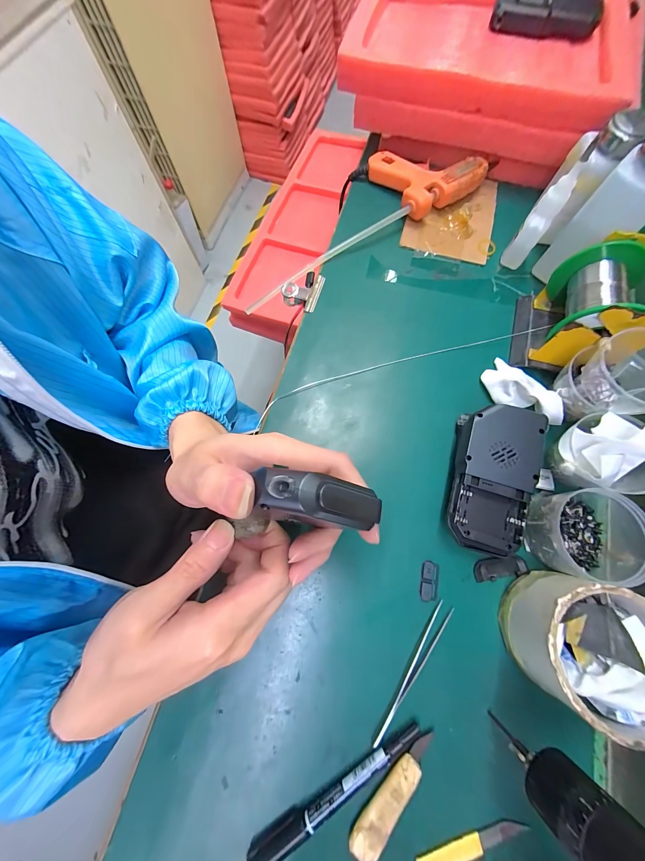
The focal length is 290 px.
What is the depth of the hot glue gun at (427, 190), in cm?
35.9
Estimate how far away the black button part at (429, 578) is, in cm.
23.8
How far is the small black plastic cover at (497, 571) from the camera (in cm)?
24.0
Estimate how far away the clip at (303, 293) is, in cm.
33.2
